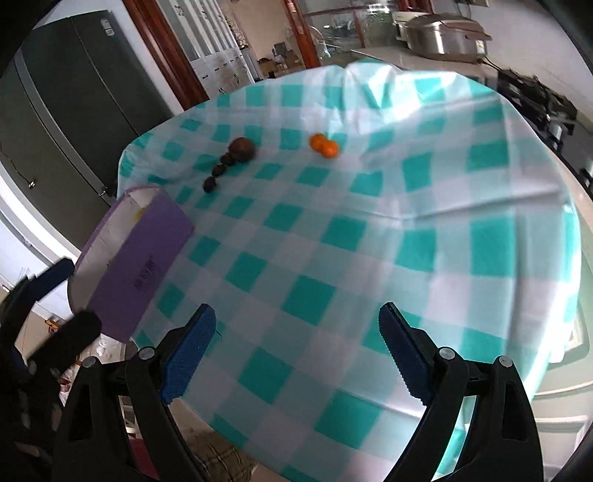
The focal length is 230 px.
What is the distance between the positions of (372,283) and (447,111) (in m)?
0.323

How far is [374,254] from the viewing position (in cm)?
29.5

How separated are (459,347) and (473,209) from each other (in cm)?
14.8

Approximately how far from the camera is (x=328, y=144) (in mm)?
440

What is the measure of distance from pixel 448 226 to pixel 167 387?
0.286m

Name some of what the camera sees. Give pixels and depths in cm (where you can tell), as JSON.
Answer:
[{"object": "red-brown fruit", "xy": [242, 148], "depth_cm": 51.7}, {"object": "teal-and-white checked cloth", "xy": [370, 241], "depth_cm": 31.0}, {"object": "purple box", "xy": [148, 251], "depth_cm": 35.2}, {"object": "dark fridge", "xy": [74, 93]}]

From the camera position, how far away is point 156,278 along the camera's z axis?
380 mm

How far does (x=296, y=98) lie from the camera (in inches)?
17.54

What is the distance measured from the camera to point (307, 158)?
1.561 feet

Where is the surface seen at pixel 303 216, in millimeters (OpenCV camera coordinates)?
(9, -49, 375)

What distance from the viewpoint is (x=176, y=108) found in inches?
41.17

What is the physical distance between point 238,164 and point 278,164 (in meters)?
0.134

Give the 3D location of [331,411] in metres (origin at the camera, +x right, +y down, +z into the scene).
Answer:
(0.037, 0.179, 0.198)

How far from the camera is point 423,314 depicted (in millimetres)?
228

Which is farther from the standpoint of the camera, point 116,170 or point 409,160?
point 116,170

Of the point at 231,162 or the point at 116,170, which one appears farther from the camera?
the point at 116,170

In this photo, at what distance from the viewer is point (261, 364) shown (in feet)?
0.829

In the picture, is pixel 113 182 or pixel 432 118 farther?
pixel 113 182
